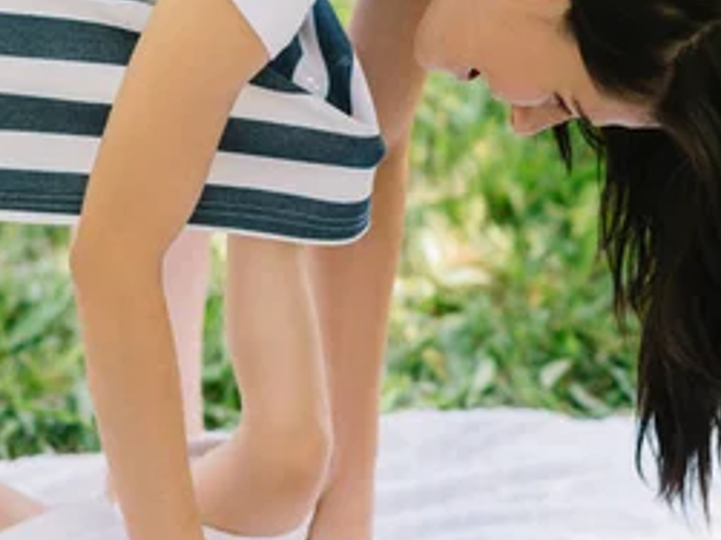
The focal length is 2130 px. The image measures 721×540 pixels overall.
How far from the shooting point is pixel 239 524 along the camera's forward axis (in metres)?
2.29

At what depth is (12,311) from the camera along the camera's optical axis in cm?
330

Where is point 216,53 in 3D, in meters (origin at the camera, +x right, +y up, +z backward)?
(-0.12, 0.18, -1.80)

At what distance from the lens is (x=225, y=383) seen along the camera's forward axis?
10.4 feet

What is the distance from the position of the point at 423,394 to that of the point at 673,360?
974 millimetres

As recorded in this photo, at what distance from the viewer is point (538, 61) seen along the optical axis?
2.00 meters

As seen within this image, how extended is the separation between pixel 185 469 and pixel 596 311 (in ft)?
4.69

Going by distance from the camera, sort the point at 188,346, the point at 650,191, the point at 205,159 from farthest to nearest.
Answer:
the point at 188,346
the point at 650,191
the point at 205,159

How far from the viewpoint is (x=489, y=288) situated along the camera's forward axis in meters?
3.41

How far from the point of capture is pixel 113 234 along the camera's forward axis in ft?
6.12

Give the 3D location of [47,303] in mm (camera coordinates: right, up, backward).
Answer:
(-486, -51, -3306)

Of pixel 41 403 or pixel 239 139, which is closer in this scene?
pixel 239 139

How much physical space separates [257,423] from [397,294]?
117 cm

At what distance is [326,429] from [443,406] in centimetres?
88

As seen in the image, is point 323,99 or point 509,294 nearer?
point 323,99

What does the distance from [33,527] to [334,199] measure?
476 millimetres

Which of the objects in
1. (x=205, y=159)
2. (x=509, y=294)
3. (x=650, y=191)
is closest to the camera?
(x=205, y=159)

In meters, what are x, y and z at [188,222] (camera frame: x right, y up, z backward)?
(-0.17, 0.05, -2.10)

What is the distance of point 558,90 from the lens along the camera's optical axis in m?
2.01

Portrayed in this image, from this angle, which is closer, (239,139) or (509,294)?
(239,139)

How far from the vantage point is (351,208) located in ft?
7.07

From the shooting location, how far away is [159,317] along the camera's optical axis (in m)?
1.92

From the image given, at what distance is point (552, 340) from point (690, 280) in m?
1.10
